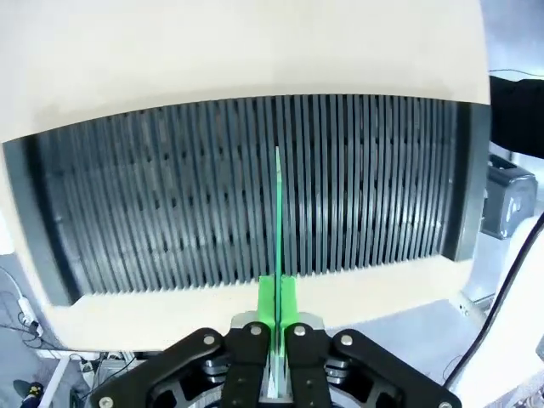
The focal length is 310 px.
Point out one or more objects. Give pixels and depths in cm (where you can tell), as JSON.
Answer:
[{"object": "rack", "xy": [170, 195], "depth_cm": 25.9}, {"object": "green board", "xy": [279, 212]}]

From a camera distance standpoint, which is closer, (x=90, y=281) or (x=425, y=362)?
(x=90, y=281)

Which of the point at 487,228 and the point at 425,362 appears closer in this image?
the point at 487,228

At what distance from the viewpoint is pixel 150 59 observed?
9.27 inches

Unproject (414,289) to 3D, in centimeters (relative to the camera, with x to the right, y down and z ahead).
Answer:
(18.8, 10.3, 36.2)

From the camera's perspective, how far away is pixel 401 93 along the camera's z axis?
0.905 feet

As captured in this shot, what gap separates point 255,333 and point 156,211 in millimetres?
194

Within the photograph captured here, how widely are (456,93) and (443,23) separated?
83 mm

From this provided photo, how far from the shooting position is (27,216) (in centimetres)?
22.0

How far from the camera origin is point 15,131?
23.3 cm

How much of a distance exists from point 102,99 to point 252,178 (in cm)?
16.3

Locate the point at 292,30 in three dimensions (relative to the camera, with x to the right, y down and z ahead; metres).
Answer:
(0.019, -0.165, 0.243)

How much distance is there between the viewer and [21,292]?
1.228 meters

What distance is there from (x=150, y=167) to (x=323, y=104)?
159mm

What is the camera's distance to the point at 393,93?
275mm

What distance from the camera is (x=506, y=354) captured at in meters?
0.503

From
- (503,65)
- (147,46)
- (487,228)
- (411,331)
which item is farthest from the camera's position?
(411,331)

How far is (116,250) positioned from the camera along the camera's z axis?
0.268m
